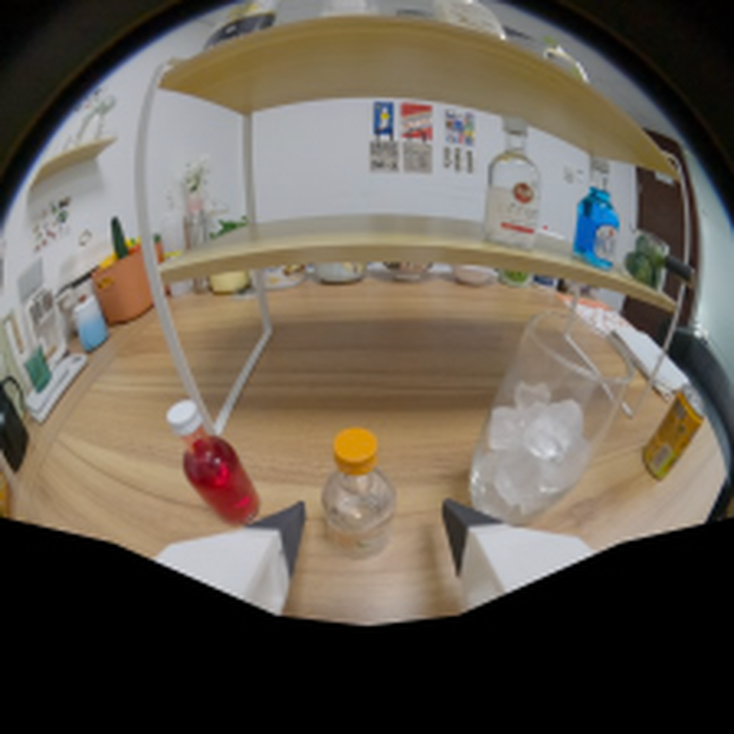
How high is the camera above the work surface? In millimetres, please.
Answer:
186
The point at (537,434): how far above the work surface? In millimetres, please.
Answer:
98
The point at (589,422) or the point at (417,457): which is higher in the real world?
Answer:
point at (589,422)
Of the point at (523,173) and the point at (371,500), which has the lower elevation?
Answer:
point at (371,500)
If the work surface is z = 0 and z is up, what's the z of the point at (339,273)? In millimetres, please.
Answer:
26
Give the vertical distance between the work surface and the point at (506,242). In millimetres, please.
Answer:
162
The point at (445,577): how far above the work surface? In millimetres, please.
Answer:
0
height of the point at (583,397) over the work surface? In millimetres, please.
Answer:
124
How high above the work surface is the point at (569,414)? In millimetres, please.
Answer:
114
